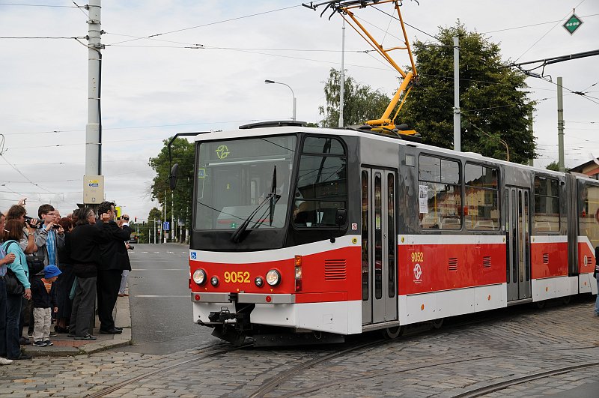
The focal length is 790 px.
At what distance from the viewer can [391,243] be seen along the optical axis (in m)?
11.9

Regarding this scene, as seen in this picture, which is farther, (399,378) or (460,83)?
(460,83)

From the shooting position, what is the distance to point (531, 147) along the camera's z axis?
131 ft

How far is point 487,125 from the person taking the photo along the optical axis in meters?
39.9

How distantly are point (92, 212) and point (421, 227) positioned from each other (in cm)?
510

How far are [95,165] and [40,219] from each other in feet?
15.3

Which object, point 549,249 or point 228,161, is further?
point 549,249

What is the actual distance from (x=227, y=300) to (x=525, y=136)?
3195cm

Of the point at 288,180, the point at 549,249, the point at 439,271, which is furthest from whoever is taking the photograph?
the point at 549,249

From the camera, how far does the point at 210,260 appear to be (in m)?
11.0

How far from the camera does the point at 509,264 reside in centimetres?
1566

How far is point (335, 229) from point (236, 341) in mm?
2162

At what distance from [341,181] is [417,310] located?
272cm

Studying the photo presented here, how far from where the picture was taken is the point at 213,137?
1145cm

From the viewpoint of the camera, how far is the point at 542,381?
8.84m

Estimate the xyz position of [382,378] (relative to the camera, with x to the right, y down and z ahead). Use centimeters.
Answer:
(93, 200, 880)

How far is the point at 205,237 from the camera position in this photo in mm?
11117

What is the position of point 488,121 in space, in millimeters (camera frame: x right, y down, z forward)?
(9515, -3881, 39812)

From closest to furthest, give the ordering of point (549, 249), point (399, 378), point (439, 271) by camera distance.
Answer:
1. point (399, 378)
2. point (439, 271)
3. point (549, 249)

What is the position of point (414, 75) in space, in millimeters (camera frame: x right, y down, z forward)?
(2549, -2740, 17547)

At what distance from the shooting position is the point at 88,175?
15.8 meters

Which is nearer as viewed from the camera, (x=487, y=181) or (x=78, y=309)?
(x=78, y=309)

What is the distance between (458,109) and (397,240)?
16.0 metres
